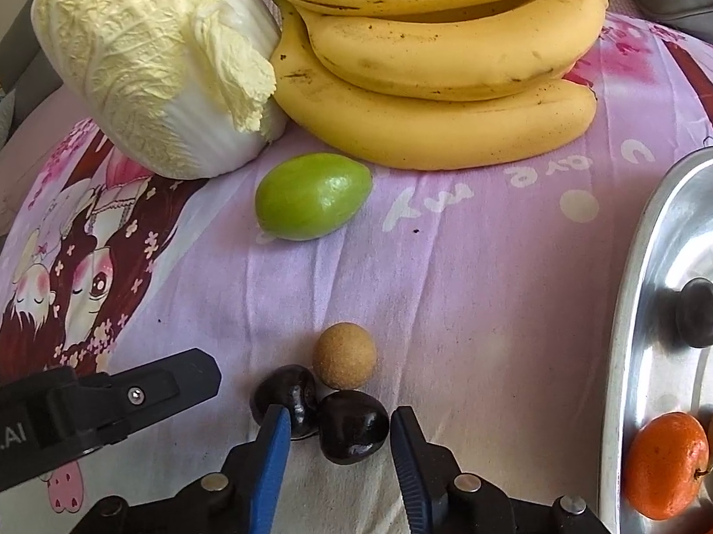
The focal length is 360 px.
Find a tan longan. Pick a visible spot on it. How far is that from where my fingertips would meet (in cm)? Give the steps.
Where the fingertips would meet: pixel (339, 419), depth ≈ 12.9 cm
Tan longan: pixel (345, 356), depth ≈ 12.9 cm
Forward = object depth − fingertip depth = 12.9 − 12.9 = 0.0 cm
Right of the fingertips ≈ 0.2 cm
Down from the fingertips ≈ -2.4 cm
Straight-line distance = √(forward² + right² + down²) = √(0.0² + 0.2² + (-2.4)²) = 2.4 cm
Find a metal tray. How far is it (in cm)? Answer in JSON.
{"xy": [622, 376], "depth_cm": 8.0}
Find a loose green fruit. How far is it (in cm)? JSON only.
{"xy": [313, 196], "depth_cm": 14.4}
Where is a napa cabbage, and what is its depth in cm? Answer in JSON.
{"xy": [155, 44], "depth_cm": 9.5}
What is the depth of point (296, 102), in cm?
14.8
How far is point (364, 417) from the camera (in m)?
0.12
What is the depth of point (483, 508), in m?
0.07
